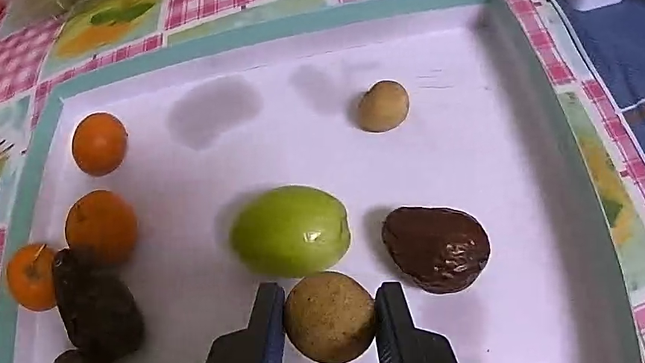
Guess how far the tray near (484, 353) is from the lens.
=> 16.8 cm.
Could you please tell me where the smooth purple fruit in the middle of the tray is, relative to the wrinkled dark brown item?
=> The smooth fruit in the middle is green, not purple, and it is to the left of the wrinkled dark brown item.
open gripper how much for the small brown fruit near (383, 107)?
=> 2.7 cm.
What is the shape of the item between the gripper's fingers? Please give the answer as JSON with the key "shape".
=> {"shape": "round"}
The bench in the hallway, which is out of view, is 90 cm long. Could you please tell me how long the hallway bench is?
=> 90 cm
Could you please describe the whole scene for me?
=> A pale tray with a teal rim sits on a colourful patterned tablecloth and holds several fruit-like items, including orange ones on the left, a green one in the middle and a wrinkled dark brown one to its right. At the bottom, a dark gripper is around a round brownish item.
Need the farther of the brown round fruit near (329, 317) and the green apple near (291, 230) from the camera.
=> The green apple.
